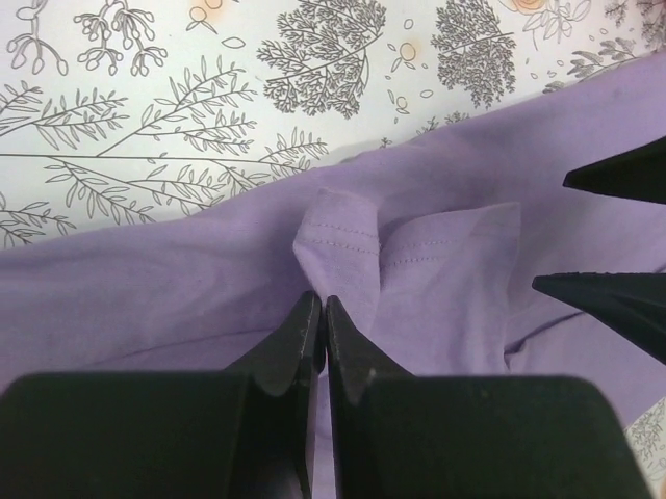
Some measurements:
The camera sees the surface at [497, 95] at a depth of 0.229 meters.
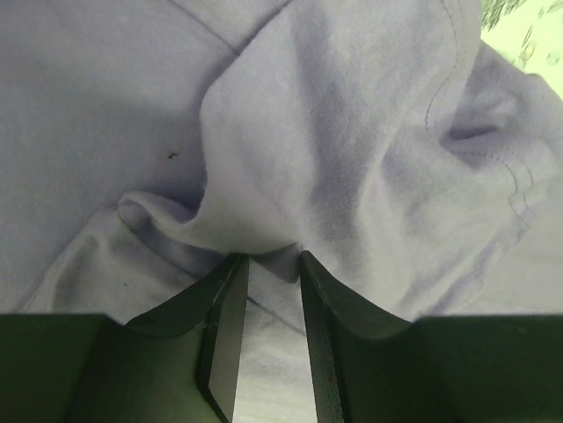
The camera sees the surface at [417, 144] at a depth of 0.135 meters.
